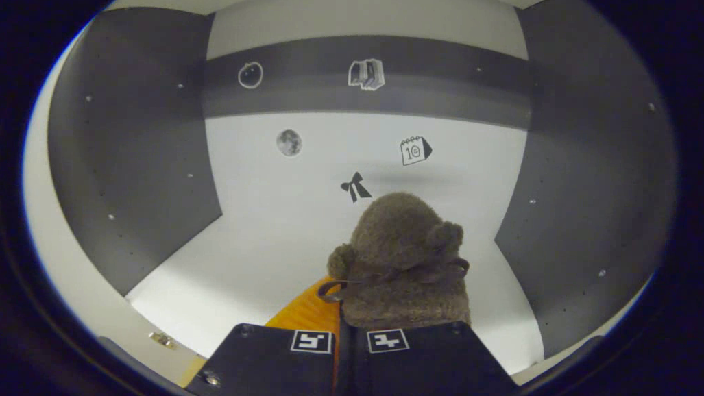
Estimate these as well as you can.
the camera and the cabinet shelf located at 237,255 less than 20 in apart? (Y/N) Y
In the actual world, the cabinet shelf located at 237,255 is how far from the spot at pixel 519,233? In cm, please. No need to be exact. 41 cm
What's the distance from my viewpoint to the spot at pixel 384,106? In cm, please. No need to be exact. 25 cm
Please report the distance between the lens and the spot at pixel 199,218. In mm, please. 307 mm
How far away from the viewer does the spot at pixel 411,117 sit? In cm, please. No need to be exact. 26 cm
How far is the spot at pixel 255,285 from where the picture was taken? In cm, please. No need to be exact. 23 cm
